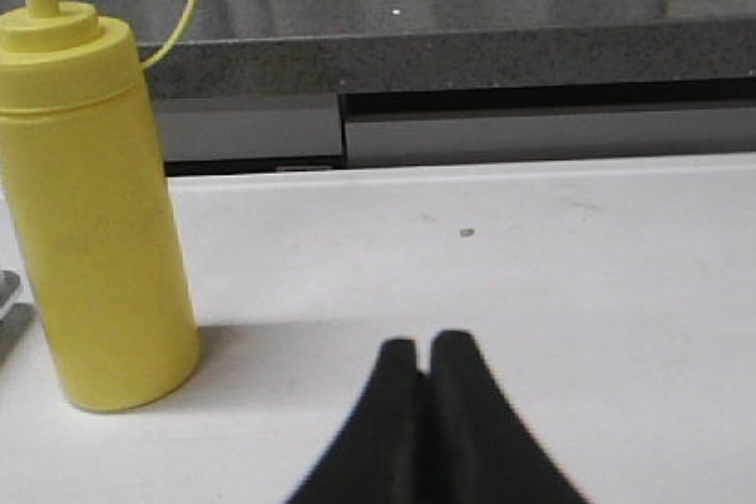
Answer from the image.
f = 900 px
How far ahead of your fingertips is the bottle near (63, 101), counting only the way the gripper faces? Roughly 22.2 centimeters.
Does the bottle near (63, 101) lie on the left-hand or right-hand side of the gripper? Left.
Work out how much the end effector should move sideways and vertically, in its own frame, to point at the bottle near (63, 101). Left 13.9 centimeters, down 2.7 centimeters.
